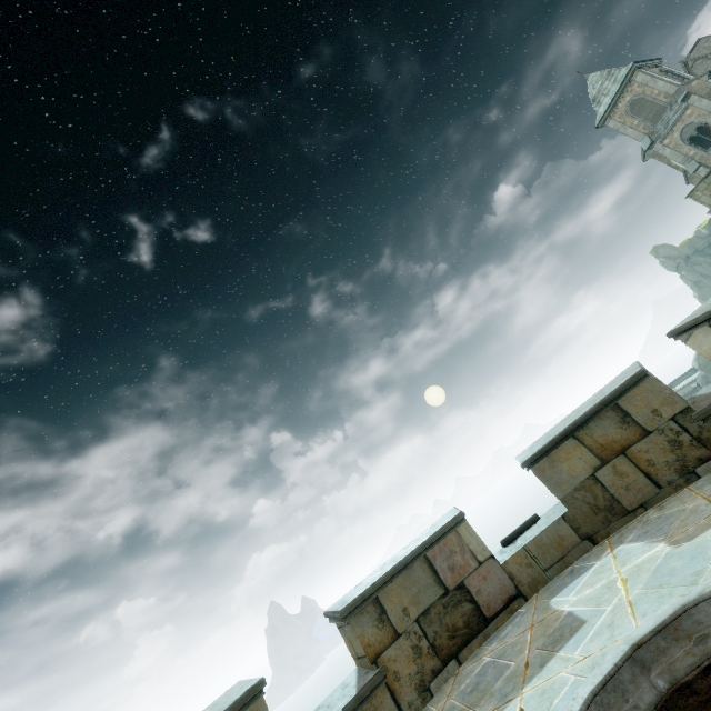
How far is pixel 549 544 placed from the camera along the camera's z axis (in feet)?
17.5

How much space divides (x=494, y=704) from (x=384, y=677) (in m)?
1.66

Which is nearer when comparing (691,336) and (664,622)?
(664,622)

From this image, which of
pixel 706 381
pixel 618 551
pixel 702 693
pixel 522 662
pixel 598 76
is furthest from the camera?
pixel 706 381

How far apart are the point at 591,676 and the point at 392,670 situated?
2826 millimetres

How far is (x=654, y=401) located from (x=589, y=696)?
3860 mm

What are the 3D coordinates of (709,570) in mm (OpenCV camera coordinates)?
(2957, 1796, 2971)

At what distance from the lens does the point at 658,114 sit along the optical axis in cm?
3497

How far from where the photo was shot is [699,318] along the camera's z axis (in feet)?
16.4

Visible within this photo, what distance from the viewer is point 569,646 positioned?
3.44 m

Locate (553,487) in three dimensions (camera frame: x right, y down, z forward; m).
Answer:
(3.08, 2.05, 5.53)

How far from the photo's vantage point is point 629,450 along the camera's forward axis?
5.12 metres

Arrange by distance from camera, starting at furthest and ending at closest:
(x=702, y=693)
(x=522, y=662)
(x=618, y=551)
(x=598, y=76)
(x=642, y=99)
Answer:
1. (x=598, y=76)
2. (x=642, y=99)
3. (x=618, y=551)
4. (x=522, y=662)
5. (x=702, y=693)

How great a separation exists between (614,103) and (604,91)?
2.22 meters

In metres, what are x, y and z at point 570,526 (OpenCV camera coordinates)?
(3.22, 2.55, 5.32)

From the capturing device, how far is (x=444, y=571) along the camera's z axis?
538 cm

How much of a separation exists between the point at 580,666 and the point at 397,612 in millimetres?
2587

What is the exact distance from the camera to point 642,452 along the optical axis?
5.03 meters

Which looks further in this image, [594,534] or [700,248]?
[700,248]

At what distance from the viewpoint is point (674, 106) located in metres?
33.4

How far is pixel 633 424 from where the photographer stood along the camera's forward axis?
5086 mm

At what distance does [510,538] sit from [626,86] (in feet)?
162

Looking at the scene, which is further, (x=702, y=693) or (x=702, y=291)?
(x=702, y=291)
